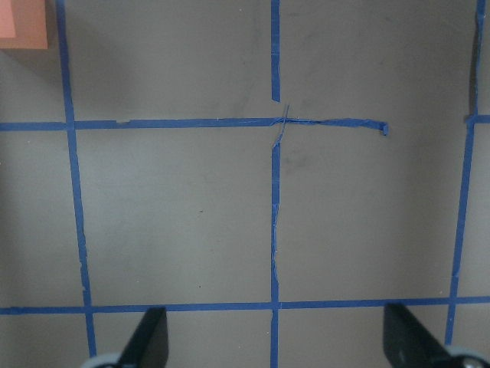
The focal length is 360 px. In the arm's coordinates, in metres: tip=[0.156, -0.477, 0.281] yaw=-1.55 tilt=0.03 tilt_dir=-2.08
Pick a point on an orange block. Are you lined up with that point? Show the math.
Orange block: pixel (27, 11)
Spot straight below the gripper: (252, 204)
Error right in the image: about -0.230 m
Error up in the image: about 0.218 m
Image right, in the arm's axes = (cos(yaw), sin(yaw)) = (cos(-1.55), sin(-1.55)) = (0.021, -1.000)
Image up, in the arm's axes = (-sin(yaw), cos(yaw)) = (1.000, 0.021)
Move = error right * image right + error up * image up = -0.230 * (0.021, -1.000) + 0.218 * (1.000, 0.021) = (0.213, 0.235) m
New position = tip + move = (0.156, -0.477) + (0.213, 0.235) = (0.369, -0.242) m
Distance to move = sqrt(0.213^2 + 0.235^2) = 0.317 m
Lined up (within 0.02 m)? 0.317 >= 0.02, so no
